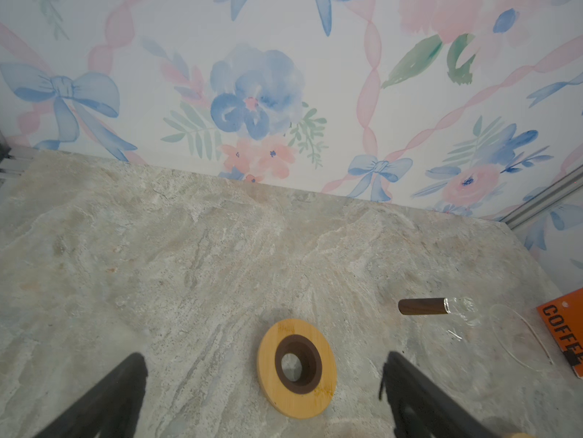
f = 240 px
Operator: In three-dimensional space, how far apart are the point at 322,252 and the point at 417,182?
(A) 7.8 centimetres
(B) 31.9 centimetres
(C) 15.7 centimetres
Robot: B
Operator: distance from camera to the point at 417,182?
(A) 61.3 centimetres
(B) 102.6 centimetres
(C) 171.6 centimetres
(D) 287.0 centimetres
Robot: A
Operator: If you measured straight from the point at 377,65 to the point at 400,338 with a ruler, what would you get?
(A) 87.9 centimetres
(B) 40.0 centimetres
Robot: B
